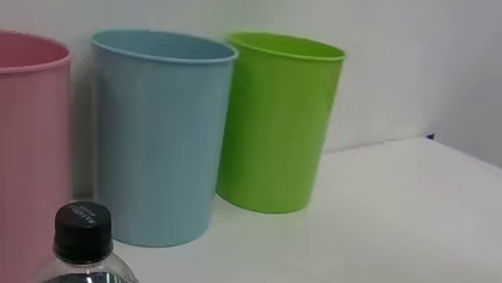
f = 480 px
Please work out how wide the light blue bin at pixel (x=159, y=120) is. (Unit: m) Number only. 0.143
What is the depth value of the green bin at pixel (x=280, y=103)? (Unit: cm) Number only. 60.3
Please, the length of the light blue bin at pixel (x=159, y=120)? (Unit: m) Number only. 0.261
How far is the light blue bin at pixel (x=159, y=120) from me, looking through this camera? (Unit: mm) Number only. 492
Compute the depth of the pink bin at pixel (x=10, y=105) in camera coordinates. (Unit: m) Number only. 0.371
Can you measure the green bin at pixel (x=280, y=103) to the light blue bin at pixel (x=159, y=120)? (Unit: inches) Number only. 7.0
